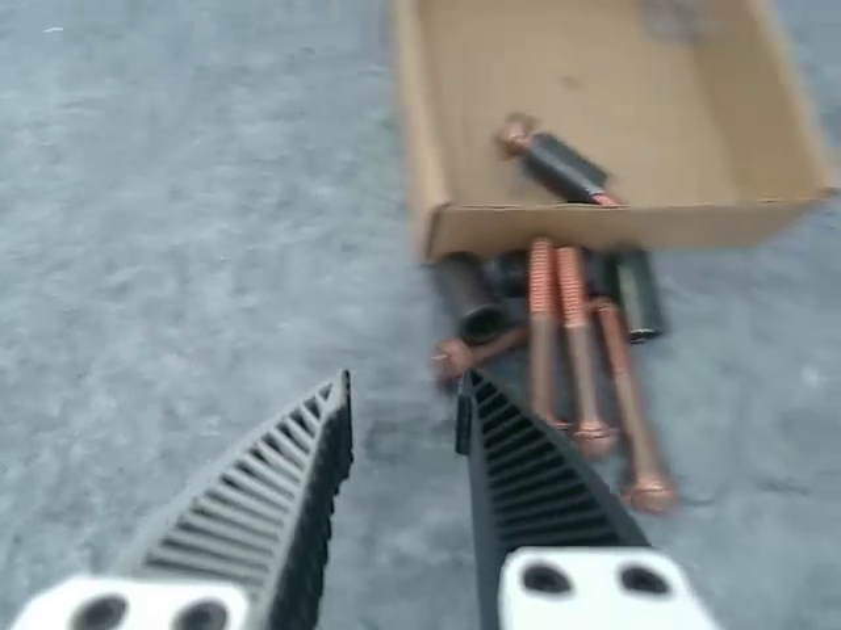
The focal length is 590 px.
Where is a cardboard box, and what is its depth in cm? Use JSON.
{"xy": [697, 118], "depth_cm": 26.3}
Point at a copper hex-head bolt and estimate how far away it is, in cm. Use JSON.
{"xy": [594, 436], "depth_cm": 18.8}
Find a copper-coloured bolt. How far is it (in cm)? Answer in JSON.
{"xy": [454, 357], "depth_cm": 19.5}
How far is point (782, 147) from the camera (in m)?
0.231
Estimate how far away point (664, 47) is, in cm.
27.8
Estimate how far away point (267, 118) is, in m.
0.229
